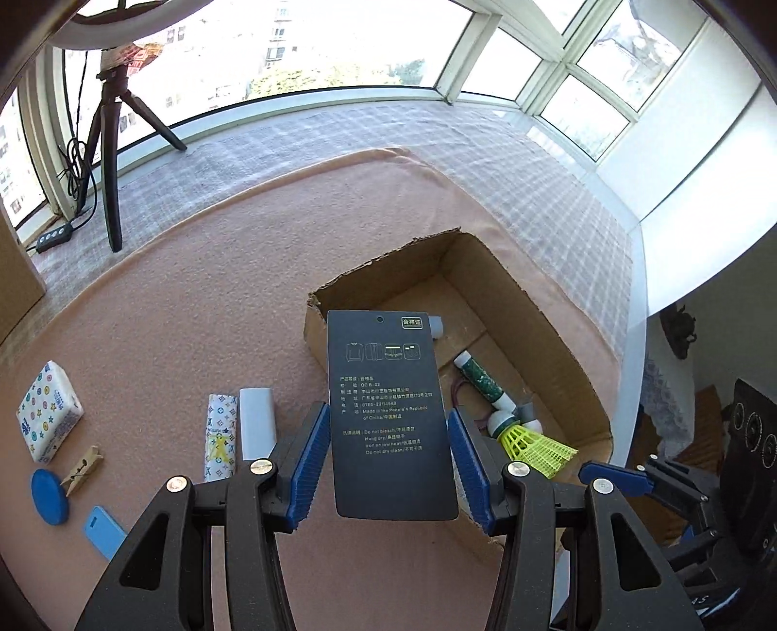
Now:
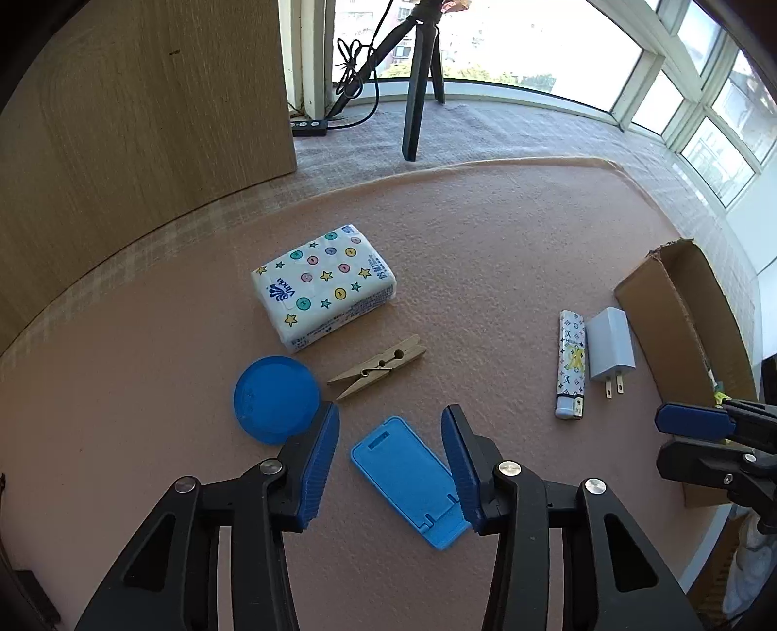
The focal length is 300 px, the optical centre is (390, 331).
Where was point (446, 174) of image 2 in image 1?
[136, 260]
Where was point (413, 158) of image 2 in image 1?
[119, 247]
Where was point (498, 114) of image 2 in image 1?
[247, 138]
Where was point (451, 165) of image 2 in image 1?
[146, 243]
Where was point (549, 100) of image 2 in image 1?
[335, 95]
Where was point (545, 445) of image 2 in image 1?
hidden
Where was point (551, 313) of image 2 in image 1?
[204, 398]
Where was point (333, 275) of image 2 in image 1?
[41, 412]
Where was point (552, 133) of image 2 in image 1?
[314, 137]
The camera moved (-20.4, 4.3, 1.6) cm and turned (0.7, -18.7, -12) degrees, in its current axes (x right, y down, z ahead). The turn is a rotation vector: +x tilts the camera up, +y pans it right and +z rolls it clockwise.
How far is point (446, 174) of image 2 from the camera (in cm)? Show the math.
Match in image 1: (136, 260)
Lens distortion: too large to triangulate
Depth ≈ 26.0 cm
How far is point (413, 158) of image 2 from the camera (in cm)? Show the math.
Match in image 1: (119, 247)
Lens distortion: too large to triangulate
Depth ≈ 26.8 cm
